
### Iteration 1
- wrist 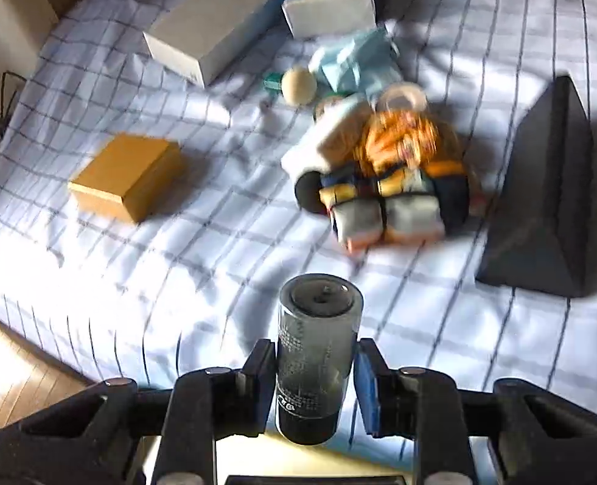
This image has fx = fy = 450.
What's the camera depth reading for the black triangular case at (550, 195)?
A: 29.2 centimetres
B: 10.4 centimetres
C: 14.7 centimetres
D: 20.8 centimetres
D: 20.8 centimetres
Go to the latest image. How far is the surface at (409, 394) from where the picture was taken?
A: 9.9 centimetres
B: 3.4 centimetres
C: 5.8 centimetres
A: 9.9 centimetres

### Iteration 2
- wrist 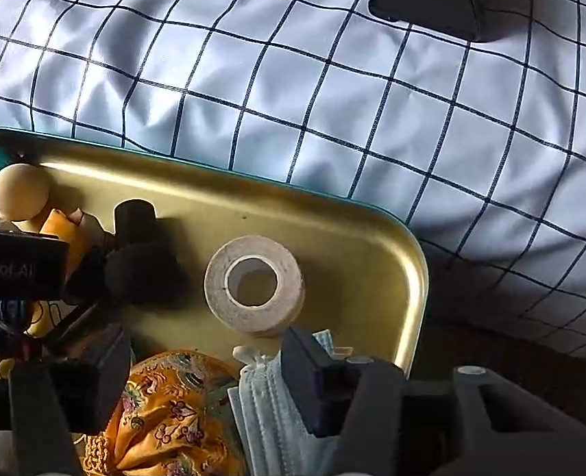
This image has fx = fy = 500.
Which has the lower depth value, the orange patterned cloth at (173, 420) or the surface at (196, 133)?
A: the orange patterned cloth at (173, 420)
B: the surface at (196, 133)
A: the orange patterned cloth at (173, 420)
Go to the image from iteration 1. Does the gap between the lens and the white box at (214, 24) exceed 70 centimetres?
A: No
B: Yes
A: No
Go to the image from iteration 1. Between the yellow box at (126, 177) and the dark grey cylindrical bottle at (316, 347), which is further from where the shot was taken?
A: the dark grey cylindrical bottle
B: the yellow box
B: the yellow box
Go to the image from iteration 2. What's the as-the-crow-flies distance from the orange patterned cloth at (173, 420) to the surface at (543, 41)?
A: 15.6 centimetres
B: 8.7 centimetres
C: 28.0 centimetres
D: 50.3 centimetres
C: 28.0 centimetres
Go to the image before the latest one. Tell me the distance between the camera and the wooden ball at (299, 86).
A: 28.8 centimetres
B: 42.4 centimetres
B: 42.4 centimetres
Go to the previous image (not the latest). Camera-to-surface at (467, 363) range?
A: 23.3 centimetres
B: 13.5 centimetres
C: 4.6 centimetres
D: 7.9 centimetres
A: 23.3 centimetres
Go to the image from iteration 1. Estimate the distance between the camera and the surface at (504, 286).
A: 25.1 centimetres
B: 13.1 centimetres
A: 25.1 centimetres
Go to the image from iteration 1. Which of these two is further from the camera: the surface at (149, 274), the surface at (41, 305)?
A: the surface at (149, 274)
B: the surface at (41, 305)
B: the surface at (41, 305)
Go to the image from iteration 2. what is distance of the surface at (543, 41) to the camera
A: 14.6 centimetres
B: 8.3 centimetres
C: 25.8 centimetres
C: 25.8 centimetres
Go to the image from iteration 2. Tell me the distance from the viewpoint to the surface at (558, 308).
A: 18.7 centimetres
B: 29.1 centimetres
B: 29.1 centimetres
